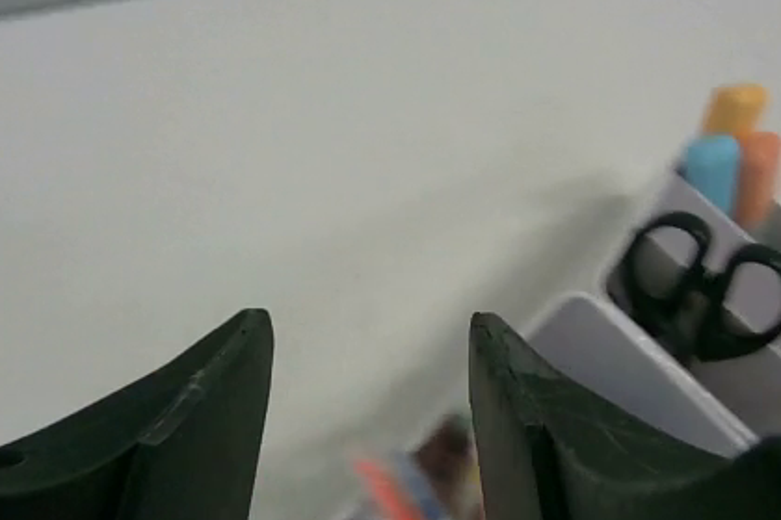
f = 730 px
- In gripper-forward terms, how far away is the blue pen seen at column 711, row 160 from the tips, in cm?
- Estimated 14.3 cm.
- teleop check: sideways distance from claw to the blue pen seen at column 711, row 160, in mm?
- Something like 141 mm to the right.
